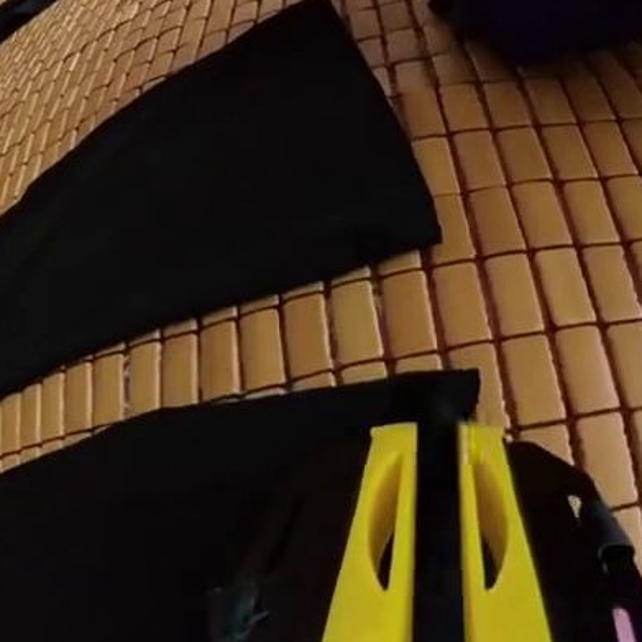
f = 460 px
viewer distance to the spot at pixel (450, 40) ... 0.282 m
the spot at pixel (206, 476) z distance from camera ... 0.207 m
depth reading for the spot at pixel (45, 288) ... 0.303 m
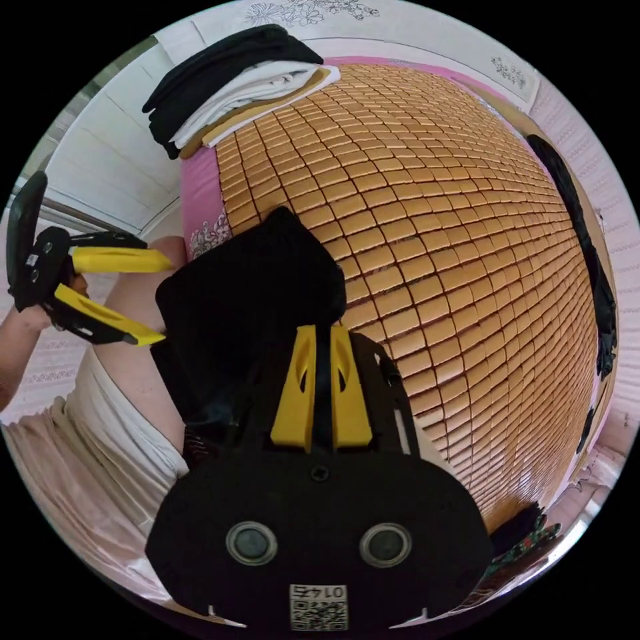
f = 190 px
viewer distance to the spot at pixel (464, 429) ... 0.180 m
the spot at pixel (335, 235) z distance from camera ... 0.191 m
depth reading for the spot at pixel (338, 282) ... 0.189 m
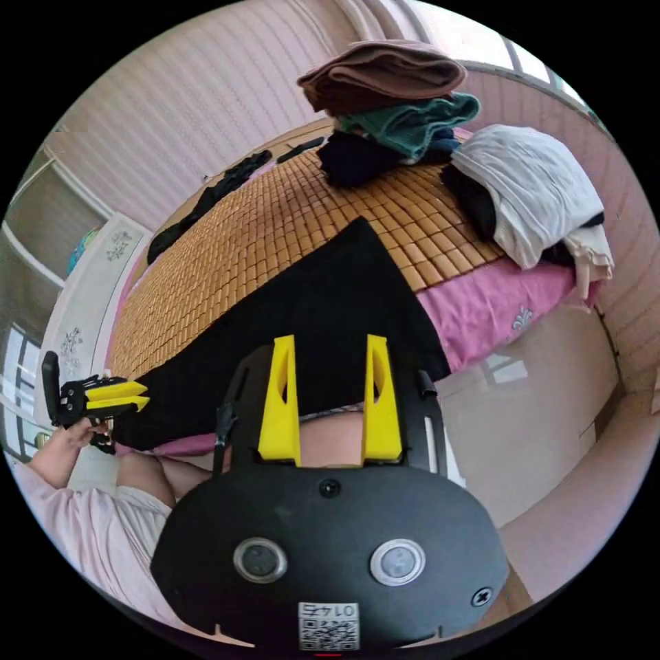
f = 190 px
viewer distance to the spot at pixel (168, 405) ... 0.320 m
the spot at pixel (265, 229) z distance from camera ... 0.406 m
depth reading for the spot at pixel (438, 335) ... 0.204 m
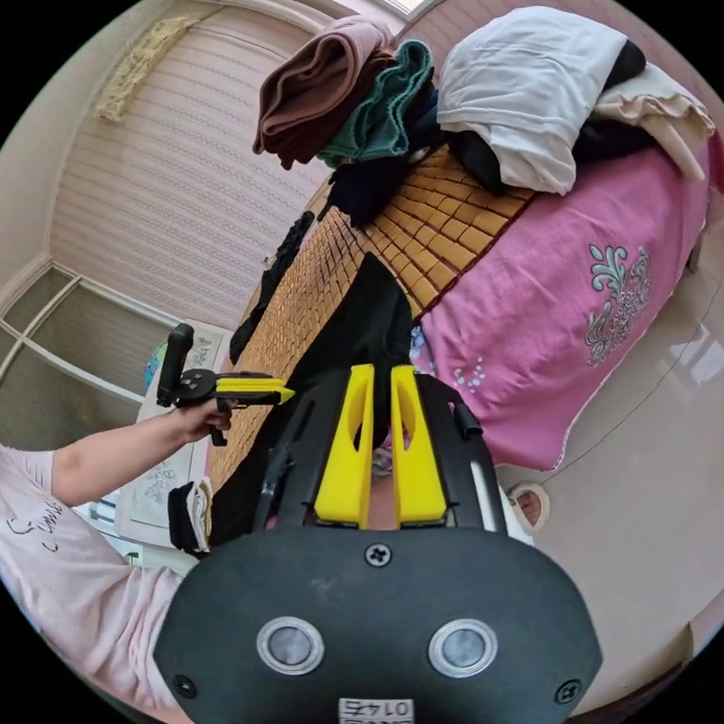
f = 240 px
viewer distance to the spot at pixel (420, 167) ... 0.359 m
the spot at pixel (423, 309) z distance from camera ... 0.231 m
depth reading for the spot at pixel (249, 441) ... 0.590 m
